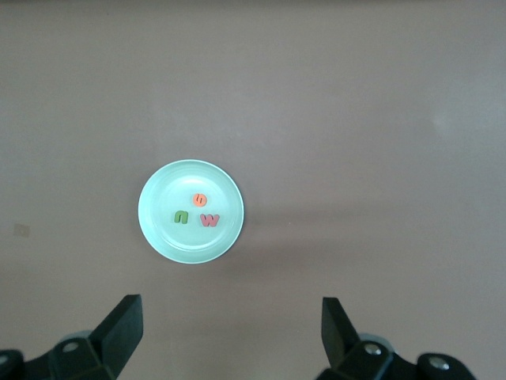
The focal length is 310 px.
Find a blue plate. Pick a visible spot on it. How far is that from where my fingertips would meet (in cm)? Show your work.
Where the fingertips would meet: pixel (234, 302), depth ≈ 16.4 cm
Blue plate: pixel (190, 202), depth ≈ 59.6 cm
Ahead = object depth - fingertip depth = 59.6 - 16.4 = 43.2 cm
Right of the fingertips ≈ -11.4 cm
Down from the fingertips ≈ -3.8 cm
Distance = √(ahead² + right² + down²) = √(43.2² + (-11.4)² + (-3.8)²) = 44.8 cm
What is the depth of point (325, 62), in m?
0.58
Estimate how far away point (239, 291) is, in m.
0.62
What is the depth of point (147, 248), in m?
0.61
